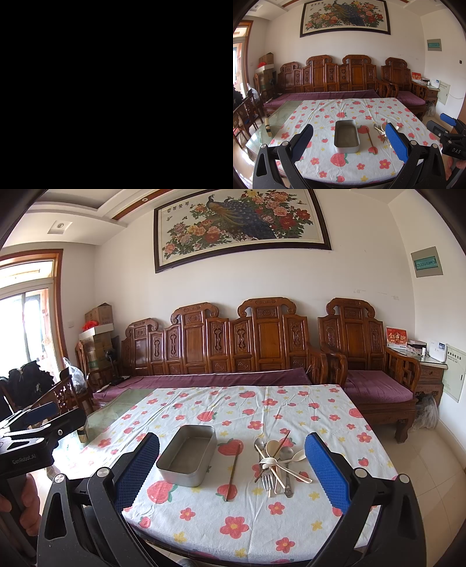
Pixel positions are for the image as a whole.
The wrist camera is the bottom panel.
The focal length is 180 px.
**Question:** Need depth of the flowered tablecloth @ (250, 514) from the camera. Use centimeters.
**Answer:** 30.7 centimeters.

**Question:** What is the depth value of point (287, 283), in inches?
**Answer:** 53.7 inches.

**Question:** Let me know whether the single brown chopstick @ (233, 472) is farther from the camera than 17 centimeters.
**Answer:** Yes.

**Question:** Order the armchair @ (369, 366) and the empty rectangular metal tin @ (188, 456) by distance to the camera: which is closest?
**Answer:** The empty rectangular metal tin.

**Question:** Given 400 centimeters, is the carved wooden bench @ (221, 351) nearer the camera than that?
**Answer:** Yes.

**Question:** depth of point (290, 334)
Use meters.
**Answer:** 1.444 meters.

